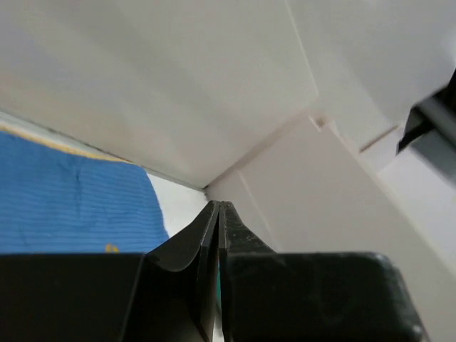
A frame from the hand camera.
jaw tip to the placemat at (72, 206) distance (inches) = 17
